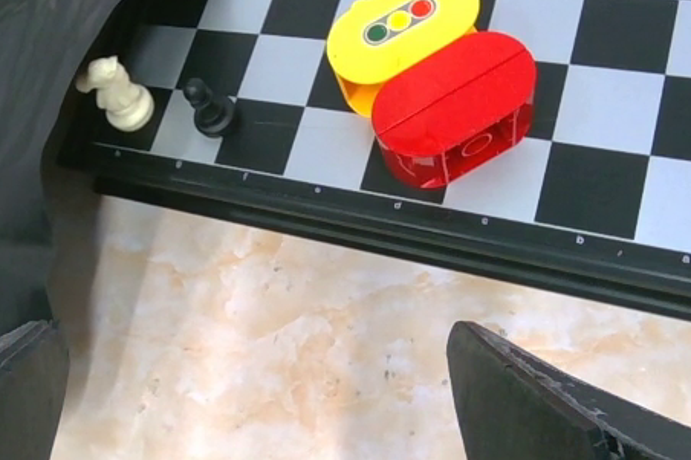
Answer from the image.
- TCP lateral offset to the black pawn (cm): 2.2 to the left
- the yellow block @ 401,25 horizontal side vs hand: right
- the chessboard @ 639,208 side relative to gripper (left/right): right
- the white knight approach-axis distance ahead of gripper (cm): 17.6
- fingertips to the red block @ 456,103 (cm): 14.4
